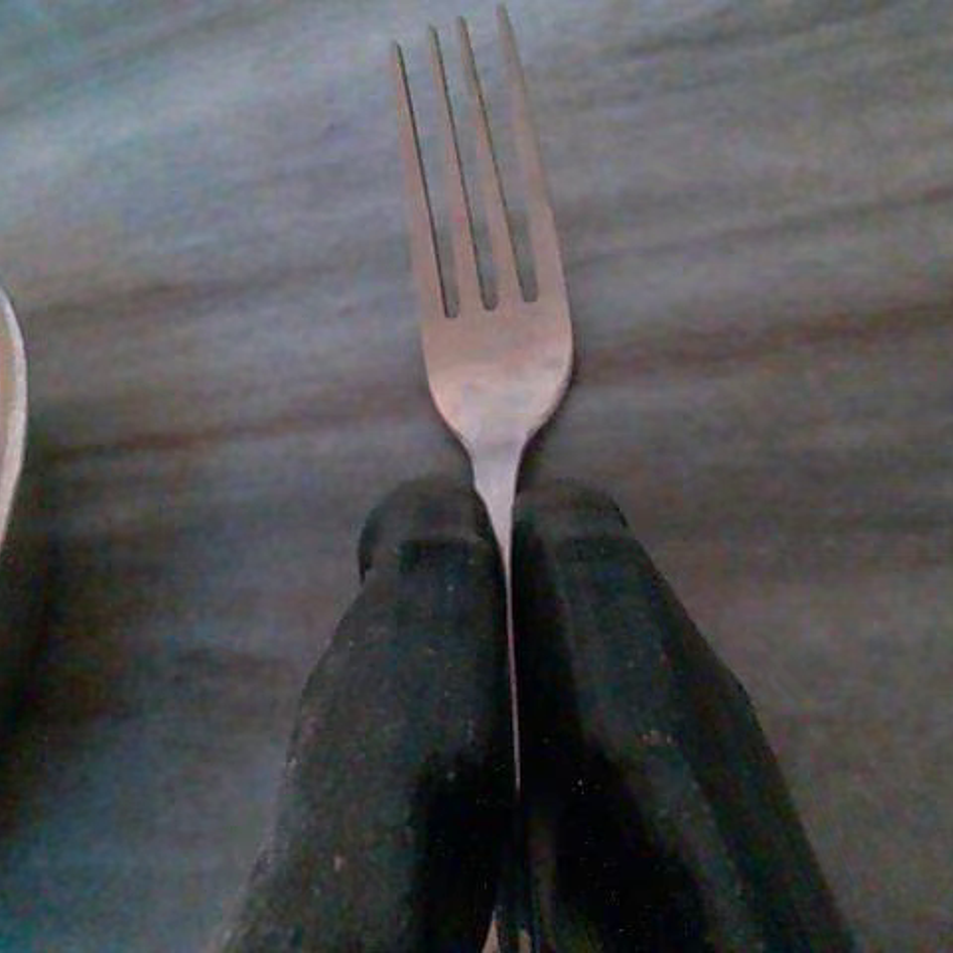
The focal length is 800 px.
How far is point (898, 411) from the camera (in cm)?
9.8
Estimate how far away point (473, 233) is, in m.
0.140
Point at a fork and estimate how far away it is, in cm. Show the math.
Position in the image: (497, 358)
Edge pixels: (423, 353), (570, 332)
Size in the image = √((570 − 423)² + (353 − 332)²) = 148 px
True size ≈ 2.3 cm
Distance = focal length × true size / size in the image = 800 × 2.3 / 148 = 12.4 cm
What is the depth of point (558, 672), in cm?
6.8
